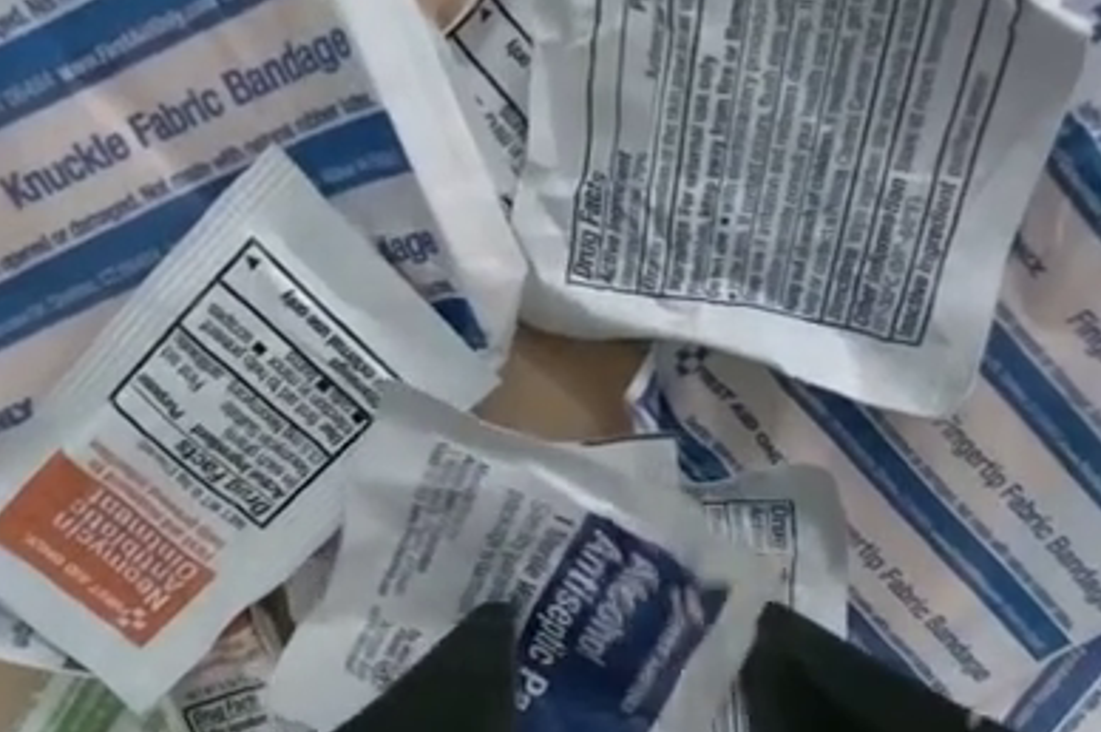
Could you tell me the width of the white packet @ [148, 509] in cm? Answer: 3.3 centimeters
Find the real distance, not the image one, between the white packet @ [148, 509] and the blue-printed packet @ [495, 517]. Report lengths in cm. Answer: 4.0 centimeters
